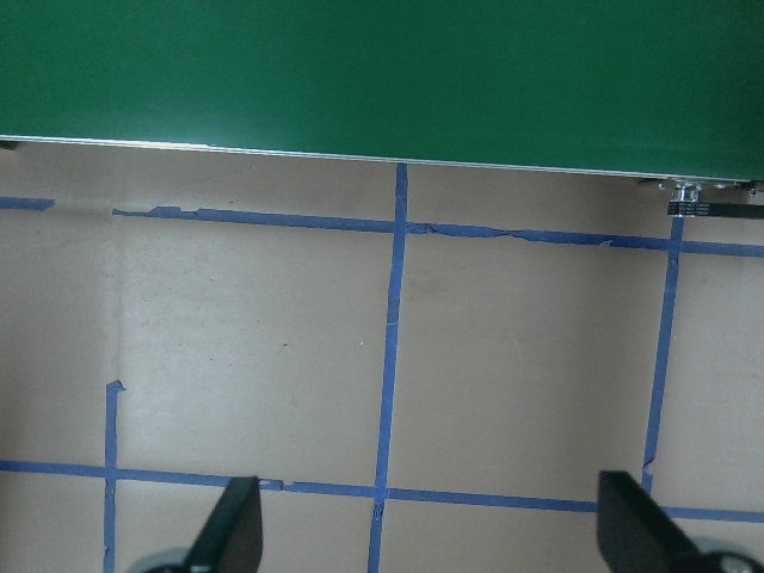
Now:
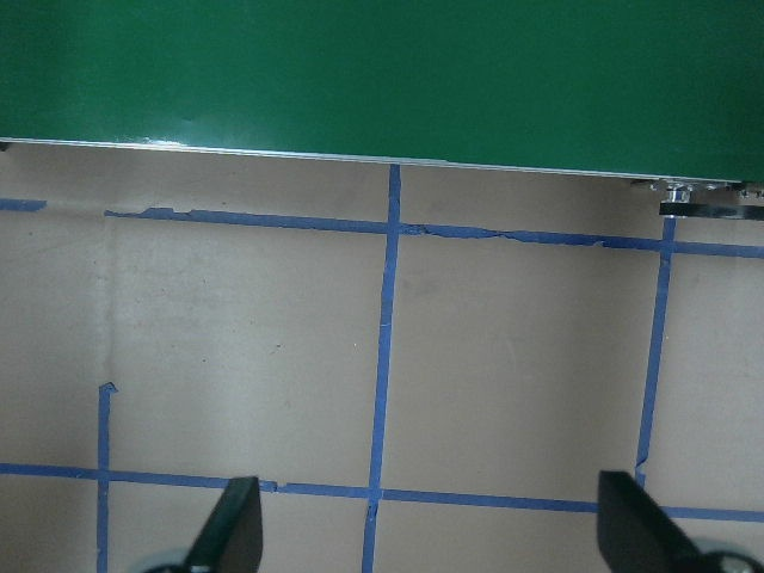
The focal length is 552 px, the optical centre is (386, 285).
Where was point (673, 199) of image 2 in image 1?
[682, 199]
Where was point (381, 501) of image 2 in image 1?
[387, 501]
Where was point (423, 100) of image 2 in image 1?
[430, 99]
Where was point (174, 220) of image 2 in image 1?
[182, 218]
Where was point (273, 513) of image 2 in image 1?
[279, 513]
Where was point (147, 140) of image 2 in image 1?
[153, 139]
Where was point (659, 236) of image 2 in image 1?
[668, 236]
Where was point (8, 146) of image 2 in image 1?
[16, 145]
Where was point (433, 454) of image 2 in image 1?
[440, 453]
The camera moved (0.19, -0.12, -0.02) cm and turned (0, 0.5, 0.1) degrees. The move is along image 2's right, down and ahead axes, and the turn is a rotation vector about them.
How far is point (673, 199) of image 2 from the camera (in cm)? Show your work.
In image 1: (682, 199)
Lens distortion: small
Without the rotation = (682, 199) rotated by (0, -0.5, -0.1) degrees = (676, 199)
Shift in x = 676 - 673 = 3 px, too small to triangulate
Depth by eye: about 44.3 cm
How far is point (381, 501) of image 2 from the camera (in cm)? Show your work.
In image 1: (387, 501)
Lens distortion: small
Without the rotation = (387, 501) rotated by (0, -0.5, -0.1) degrees = (383, 501)
Shift in x = 383 - 381 = 2 px, too small to triangulate
Depth by eye: about 50.8 cm
